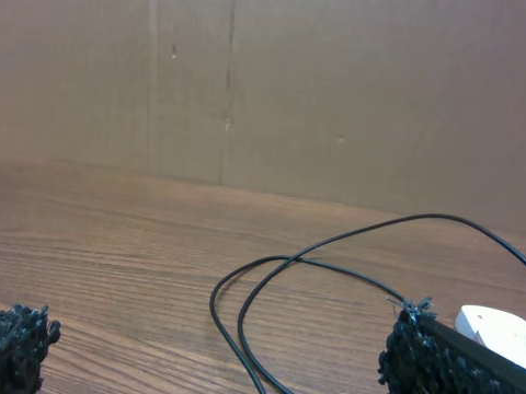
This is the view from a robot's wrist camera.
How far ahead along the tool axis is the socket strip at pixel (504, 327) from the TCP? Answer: approximately 17.3 cm
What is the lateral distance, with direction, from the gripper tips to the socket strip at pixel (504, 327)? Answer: right 25.7 cm
